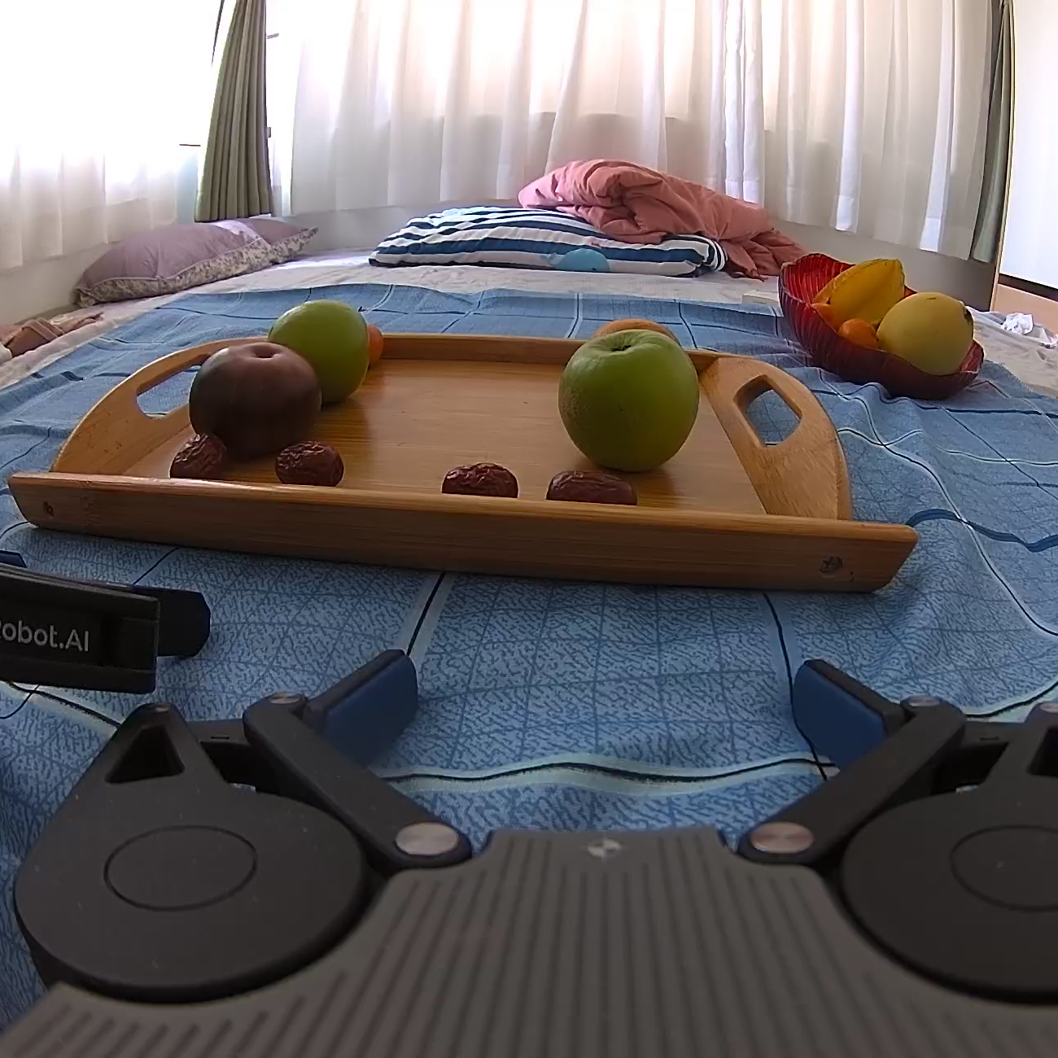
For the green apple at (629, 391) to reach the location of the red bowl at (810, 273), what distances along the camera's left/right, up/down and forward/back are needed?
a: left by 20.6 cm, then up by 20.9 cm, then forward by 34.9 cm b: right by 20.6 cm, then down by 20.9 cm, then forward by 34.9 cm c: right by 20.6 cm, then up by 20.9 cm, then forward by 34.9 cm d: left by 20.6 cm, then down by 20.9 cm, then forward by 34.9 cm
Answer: c
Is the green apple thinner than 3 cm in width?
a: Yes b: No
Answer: b
